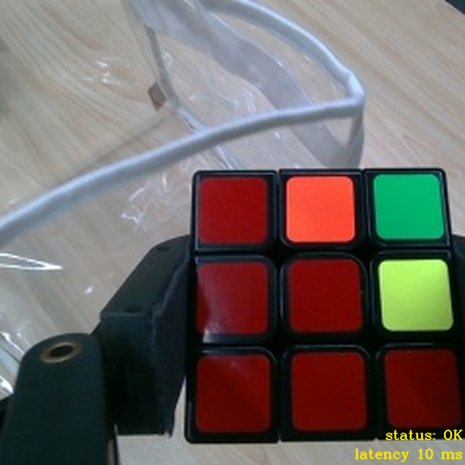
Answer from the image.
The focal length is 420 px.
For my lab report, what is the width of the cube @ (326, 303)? 5.5 cm
